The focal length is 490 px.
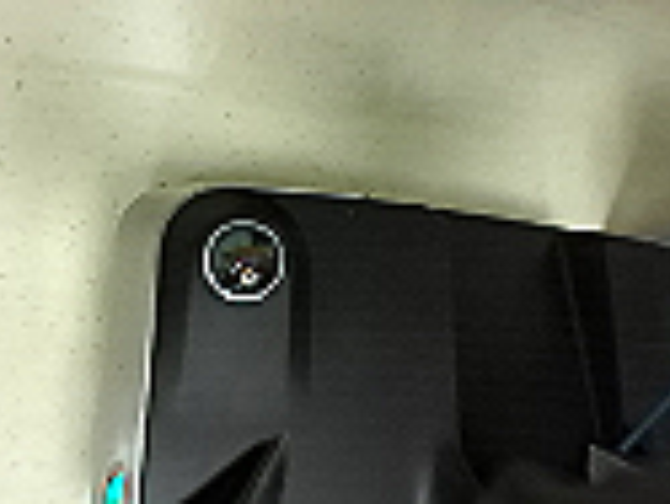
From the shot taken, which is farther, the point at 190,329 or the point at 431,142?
the point at 431,142

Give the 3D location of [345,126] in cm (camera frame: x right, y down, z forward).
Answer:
(1.6, -18.2, 70.1)

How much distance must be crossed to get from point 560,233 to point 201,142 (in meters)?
0.44

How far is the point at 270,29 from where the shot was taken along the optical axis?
670 millimetres

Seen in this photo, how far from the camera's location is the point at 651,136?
0.98m

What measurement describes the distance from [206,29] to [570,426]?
62.5 cm

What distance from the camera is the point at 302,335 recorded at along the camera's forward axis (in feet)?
1.12

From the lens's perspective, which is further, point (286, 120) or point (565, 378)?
point (286, 120)

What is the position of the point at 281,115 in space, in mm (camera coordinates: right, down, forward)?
(-72, -186, 664)

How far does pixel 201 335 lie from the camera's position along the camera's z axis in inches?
12.41

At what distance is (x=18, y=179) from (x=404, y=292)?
1.468ft

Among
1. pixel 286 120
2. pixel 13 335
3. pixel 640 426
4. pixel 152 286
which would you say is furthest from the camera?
pixel 286 120

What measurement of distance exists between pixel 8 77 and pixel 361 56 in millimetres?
444

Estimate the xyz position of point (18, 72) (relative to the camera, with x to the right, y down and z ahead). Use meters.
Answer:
(-0.350, -0.199, 0.557)

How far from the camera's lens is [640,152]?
0.96 metres

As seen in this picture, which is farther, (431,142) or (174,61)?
(431,142)

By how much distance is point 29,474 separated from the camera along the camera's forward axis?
52.9 cm

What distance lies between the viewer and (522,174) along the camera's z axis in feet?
2.73

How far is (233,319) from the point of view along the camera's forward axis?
324 millimetres

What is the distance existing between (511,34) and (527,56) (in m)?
0.05

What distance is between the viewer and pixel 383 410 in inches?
13.82

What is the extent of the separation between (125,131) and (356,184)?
0.994 feet

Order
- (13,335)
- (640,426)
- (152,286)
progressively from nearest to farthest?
(152,286), (640,426), (13,335)
